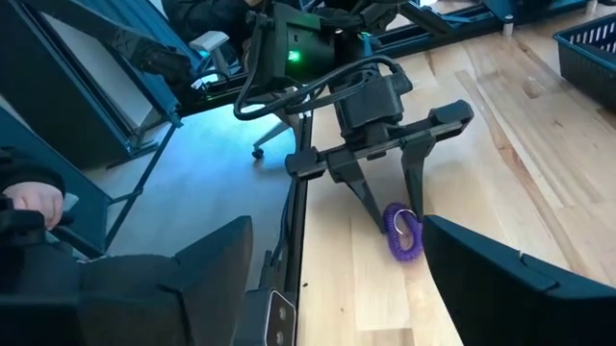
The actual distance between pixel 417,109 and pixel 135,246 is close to 1.68 m.
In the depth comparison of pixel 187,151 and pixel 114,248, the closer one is pixel 114,248.
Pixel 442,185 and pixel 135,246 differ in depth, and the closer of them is pixel 442,185.
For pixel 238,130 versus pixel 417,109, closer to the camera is pixel 417,109.
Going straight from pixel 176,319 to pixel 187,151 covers 2.24 m.
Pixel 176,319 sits 0.06 m from the camera.
